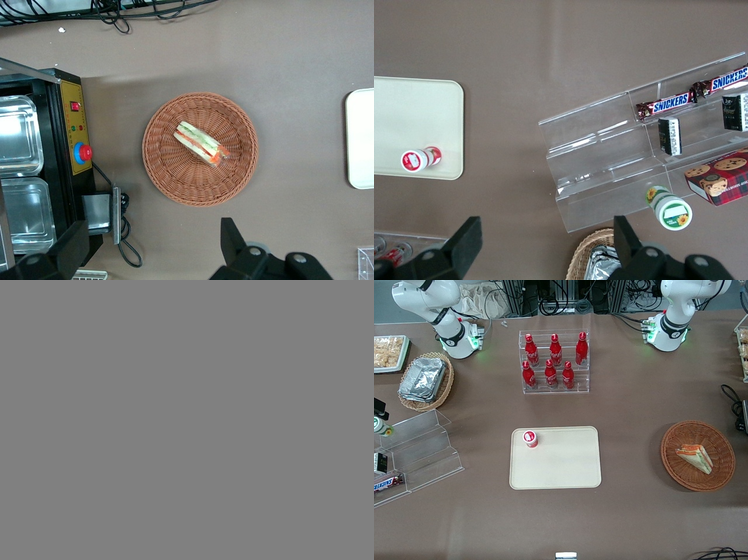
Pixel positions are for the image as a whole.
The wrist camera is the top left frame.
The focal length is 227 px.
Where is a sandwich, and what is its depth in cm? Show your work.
Pixel: (201, 144)
Edges: (194, 152), (207, 134)
Size in the image = sqrt((207 - 194)**2 + (152 - 134)**2) = 22 px
Physical size ~ 5.3 cm
Distance from the camera = focal length * physical size / size in the image = 227 * 5.3 / 22 = 54.7 cm
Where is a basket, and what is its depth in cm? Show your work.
Pixel: (167, 175)
Edges: (142, 149), (257, 149)
Size in the image = 257 - 142 = 115 px
Physical size ~ 29.3 cm
Distance from the camera = focal length * physical size / size in the image = 227 * 29.3 / 115 = 57.8 cm
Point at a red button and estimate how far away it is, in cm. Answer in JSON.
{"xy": [86, 153], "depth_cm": 57.1}
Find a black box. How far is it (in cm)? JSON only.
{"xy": [59, 151], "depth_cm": 52.3}
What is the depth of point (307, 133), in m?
0.61
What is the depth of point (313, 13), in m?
0.57
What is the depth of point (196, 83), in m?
0.61
